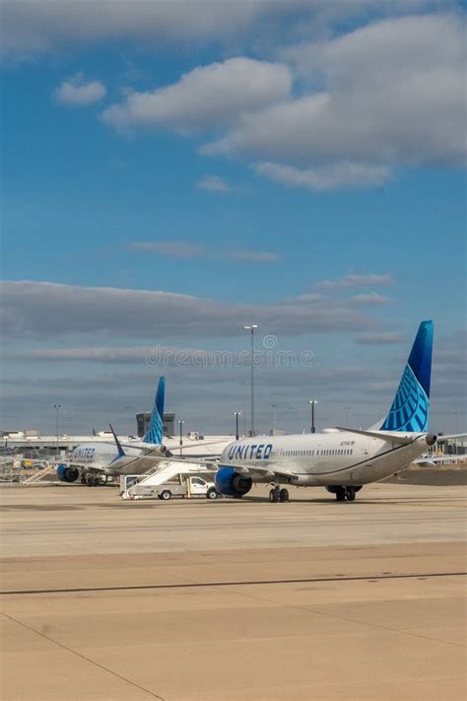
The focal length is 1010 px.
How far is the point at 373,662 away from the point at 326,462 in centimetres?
4492

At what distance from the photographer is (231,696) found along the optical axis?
978cm

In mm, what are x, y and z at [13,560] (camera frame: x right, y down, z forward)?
(-5187, 4943, 23766)

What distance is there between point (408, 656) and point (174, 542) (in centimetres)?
1744

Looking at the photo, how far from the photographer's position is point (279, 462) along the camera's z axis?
198ft

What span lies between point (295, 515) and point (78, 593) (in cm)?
2539

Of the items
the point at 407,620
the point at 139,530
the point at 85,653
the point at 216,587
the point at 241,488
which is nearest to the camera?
the point at 85,653

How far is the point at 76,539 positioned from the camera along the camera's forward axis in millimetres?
29969

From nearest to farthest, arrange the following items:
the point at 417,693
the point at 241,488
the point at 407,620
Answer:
the point at 417,693 < the point at 407,620 < the point at 241,488

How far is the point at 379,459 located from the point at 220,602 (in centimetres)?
3664

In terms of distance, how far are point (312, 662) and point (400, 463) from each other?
133 ft

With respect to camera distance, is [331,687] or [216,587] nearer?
[331,687]

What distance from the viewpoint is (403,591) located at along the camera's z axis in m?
17.5

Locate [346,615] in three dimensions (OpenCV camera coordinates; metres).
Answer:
(1.64, 3.86, 14.71)

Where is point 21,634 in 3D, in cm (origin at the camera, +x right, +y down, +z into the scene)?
(-282, 377, 1341)

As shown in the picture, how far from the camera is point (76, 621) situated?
14.5 m

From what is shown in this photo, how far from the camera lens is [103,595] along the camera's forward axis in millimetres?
17438

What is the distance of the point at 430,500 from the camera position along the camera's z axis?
5653 cm

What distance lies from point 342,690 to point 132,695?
2.06 m

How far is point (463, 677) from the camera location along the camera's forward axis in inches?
412

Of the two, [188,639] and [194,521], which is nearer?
[188,639]

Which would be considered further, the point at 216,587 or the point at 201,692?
the point at 216,587

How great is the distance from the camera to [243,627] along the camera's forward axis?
13680mm
